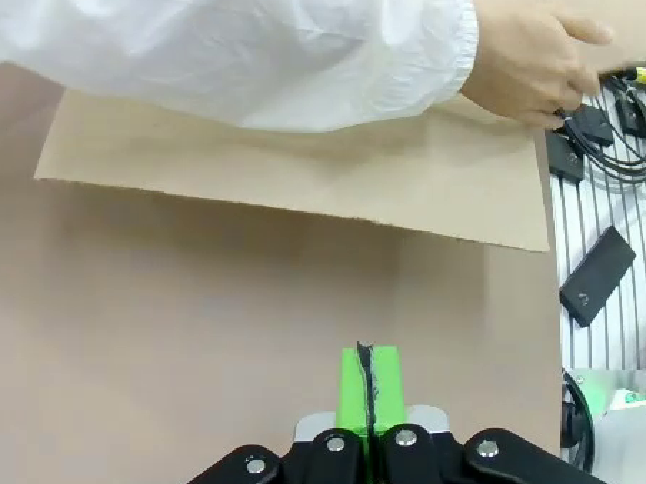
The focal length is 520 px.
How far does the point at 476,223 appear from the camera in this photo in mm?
331

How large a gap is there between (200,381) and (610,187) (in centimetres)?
64.3

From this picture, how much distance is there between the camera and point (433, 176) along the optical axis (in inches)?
13.32

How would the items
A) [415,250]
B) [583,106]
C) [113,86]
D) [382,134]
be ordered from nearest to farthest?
[113,86]
[382,134]
[415,250]
[583,106]

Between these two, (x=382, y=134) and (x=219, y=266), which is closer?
(x=382, y=134)

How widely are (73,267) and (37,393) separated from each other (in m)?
0.101

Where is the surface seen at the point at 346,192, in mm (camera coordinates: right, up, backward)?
(15, 31, -321)

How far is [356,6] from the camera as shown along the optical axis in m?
0.224

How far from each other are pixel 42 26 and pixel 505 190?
302mm

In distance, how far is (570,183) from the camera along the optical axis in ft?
2.223

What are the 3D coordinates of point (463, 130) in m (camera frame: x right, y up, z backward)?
(0.101, 0.080, -0.358)

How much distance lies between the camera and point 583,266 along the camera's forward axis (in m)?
0.617

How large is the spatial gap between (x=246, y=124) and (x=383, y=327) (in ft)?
0.679

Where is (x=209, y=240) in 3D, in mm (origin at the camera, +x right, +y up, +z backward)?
(-89, 1, -400)

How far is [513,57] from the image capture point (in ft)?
0.941

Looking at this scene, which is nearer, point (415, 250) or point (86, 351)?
point (86, 351)

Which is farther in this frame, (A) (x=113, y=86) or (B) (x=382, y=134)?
(B) (x=382, y=134)

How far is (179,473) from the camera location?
0.335 m

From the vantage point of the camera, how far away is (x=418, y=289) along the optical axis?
41.9cm

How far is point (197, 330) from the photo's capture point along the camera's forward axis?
1.228 feet

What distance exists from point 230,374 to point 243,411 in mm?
29

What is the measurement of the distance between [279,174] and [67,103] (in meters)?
0.152

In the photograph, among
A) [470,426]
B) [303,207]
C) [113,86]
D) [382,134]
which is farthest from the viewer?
[470,426]
